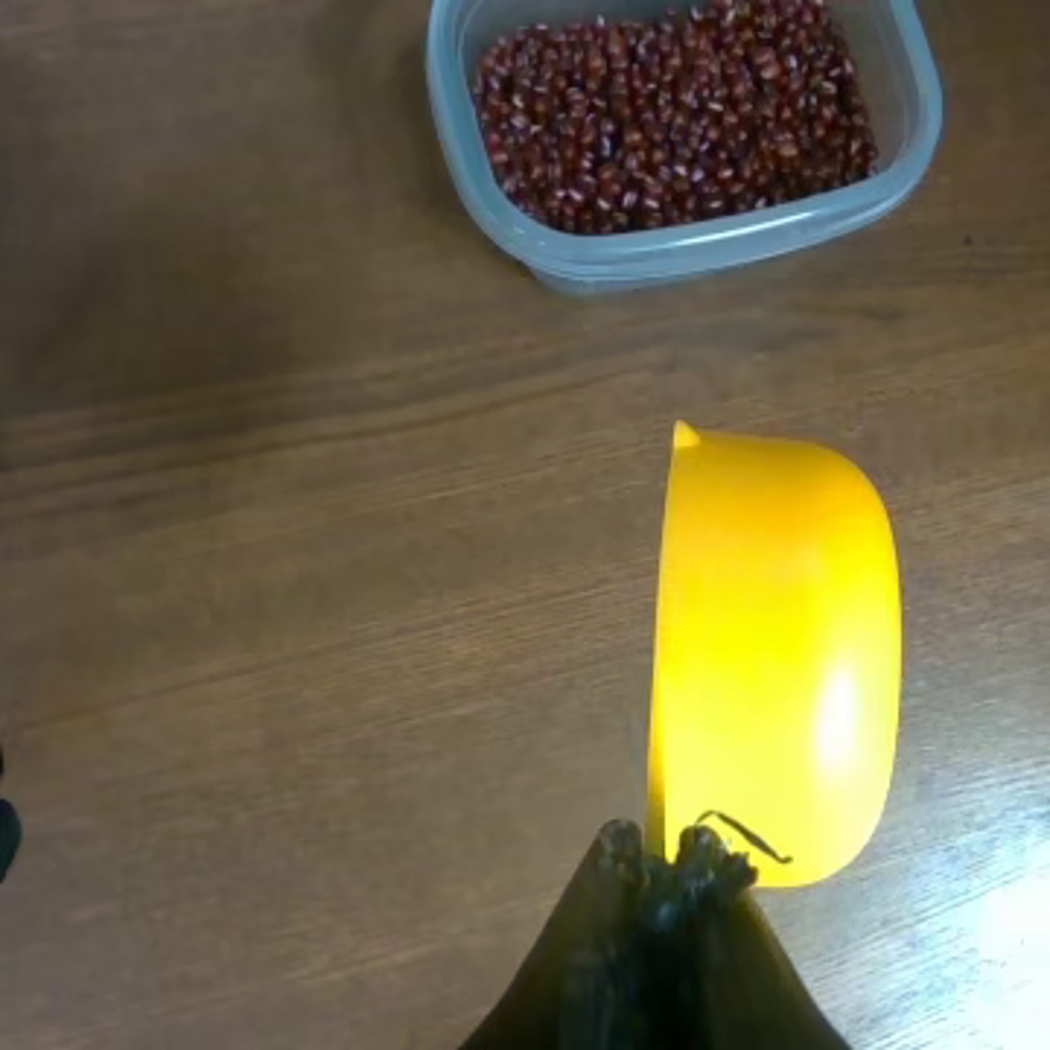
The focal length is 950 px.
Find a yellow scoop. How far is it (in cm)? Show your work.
Location: (777, 681)
Opposite edges: (658, 651), (900, 664)
Span in the image = sqrt((900 - 658)**2 + (664 - 651)**2) = 242 px
True span ~ 2.6 cm
Depth = focal length * true span / span in the image = 950 * 2.6 / 242 = 10.2 cm
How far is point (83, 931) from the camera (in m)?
0.305
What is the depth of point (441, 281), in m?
0.354
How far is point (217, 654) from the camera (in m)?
0.324
